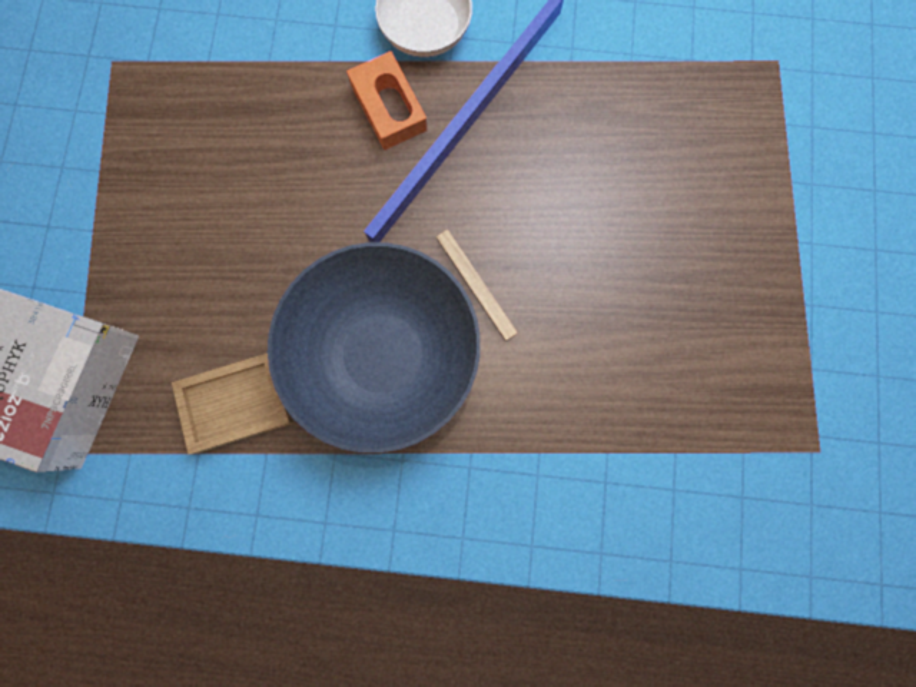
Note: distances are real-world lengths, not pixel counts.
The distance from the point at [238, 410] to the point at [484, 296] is 22.9 centimetres.
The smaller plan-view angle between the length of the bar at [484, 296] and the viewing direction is 34 deg.
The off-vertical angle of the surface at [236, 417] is 90 deg.
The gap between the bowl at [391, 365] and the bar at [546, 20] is 2.6 centimetres.
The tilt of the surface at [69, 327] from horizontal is 0 deg.
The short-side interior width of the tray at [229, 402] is 4.7 centimetres.
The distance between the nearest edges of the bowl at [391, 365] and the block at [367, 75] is 11.3 centimetres.
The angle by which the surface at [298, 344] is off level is 55 deg.
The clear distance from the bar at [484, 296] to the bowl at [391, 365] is 3.4 centimetres.
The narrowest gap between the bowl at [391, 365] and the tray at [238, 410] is 2.3 centimetres.
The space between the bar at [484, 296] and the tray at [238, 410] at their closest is 17.3 centimetres.
